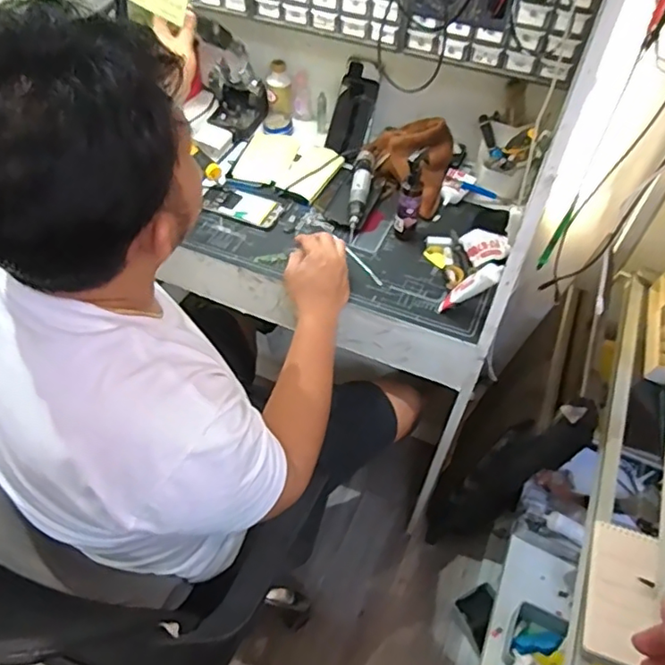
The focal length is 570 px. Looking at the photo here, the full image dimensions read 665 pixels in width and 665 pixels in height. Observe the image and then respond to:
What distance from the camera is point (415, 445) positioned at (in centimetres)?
146.7

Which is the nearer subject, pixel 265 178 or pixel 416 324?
pixel 416 324

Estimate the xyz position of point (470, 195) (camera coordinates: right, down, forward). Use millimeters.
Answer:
(260, -258, 1064)

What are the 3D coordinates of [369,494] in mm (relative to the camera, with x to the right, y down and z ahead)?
(97, 423, 1474)

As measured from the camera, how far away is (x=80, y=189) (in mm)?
417

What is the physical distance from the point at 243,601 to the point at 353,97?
1284mm

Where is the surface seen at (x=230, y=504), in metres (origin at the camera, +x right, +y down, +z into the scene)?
(-0.112, 0.188, 0.618)

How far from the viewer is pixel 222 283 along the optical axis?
98.2 centimetres

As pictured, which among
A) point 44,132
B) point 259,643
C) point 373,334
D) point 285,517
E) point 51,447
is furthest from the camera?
point 259,643

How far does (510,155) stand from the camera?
3.266 feet

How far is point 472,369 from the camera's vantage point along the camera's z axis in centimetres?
89.4

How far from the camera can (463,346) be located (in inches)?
33.98

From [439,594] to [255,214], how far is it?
987 millimetres

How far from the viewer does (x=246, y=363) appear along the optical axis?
4.241 ft

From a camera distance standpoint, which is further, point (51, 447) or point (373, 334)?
point (373, 334)

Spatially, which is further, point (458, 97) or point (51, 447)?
point (458, 97)

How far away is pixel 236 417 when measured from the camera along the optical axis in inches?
23.60

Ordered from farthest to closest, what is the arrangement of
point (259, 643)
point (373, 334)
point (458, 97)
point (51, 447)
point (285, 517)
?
point (259, 643) → point (458, 97) → point (373, 334) → point (285, 517) → point (51, 447)

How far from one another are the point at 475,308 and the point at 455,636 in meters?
0.831

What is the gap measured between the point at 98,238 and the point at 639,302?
1037 millimetres

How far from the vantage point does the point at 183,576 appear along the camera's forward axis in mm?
839

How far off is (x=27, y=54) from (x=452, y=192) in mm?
768

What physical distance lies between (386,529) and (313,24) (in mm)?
1141
